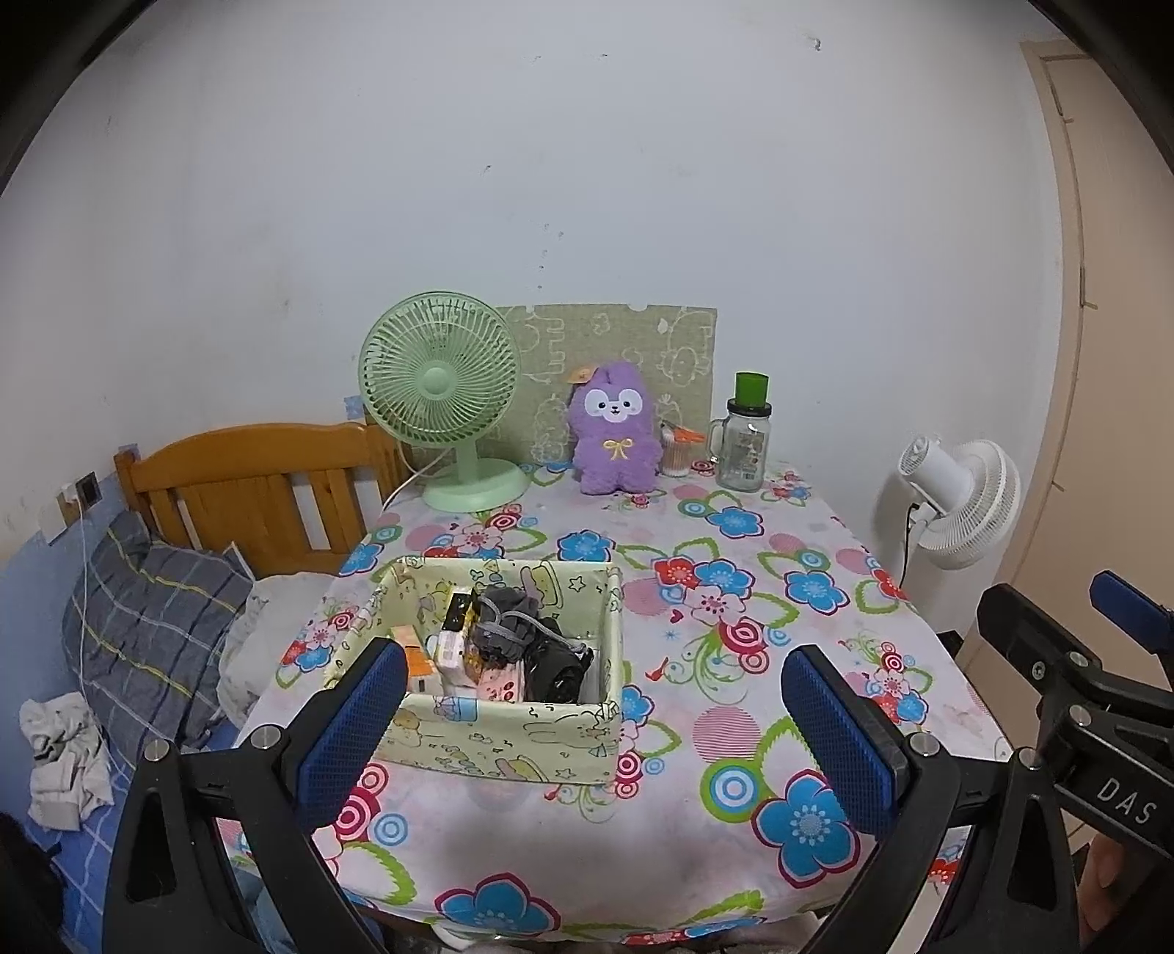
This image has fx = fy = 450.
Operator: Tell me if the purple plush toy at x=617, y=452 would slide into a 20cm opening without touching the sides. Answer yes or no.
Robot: Yes
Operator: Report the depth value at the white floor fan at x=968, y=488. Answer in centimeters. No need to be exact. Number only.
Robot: 66
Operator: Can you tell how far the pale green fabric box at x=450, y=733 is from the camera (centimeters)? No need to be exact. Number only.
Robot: 26
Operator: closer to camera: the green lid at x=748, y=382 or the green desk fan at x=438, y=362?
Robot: green desk fan
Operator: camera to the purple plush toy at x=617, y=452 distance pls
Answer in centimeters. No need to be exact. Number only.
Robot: 68
